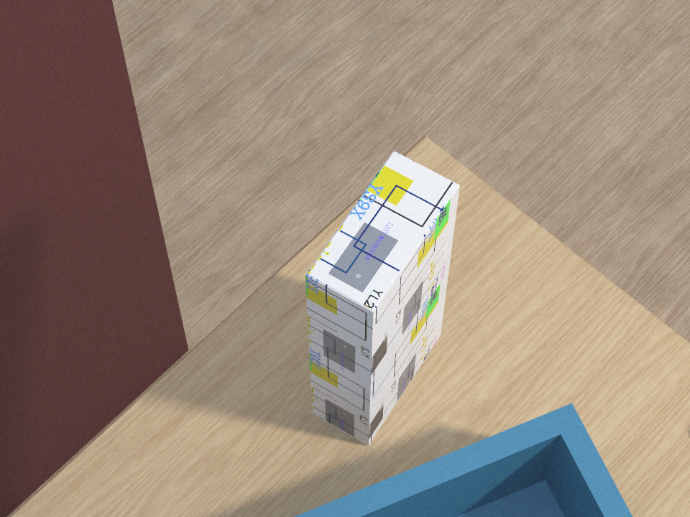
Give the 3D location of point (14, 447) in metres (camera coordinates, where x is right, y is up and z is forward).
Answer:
(-0.364, -0.208, 1.698)

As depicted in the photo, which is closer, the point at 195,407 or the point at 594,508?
the point at 594,508

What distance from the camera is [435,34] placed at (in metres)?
2.127

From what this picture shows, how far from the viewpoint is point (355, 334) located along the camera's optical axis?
2.554ft

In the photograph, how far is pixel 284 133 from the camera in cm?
205.2

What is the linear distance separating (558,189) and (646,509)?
45.44 inches

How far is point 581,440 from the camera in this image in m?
0.826

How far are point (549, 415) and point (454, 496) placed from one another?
0.227ft

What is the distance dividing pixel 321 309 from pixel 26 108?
0.590 meters

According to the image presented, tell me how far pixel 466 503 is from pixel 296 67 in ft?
4.276

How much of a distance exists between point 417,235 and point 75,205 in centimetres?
75.2

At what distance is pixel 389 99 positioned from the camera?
6.813ft

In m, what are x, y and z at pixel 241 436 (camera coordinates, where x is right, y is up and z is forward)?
(-0.061, -0.104, 0.907)

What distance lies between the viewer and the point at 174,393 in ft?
3.019

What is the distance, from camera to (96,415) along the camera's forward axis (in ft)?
5.957

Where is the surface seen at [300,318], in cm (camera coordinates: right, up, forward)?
(-2.7, -3.7, 94.3)

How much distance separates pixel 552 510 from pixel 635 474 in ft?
0.179

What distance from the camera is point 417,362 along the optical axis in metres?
0.913

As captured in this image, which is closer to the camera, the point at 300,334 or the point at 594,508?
the point at 594,508

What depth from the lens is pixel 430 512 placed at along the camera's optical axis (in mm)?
852
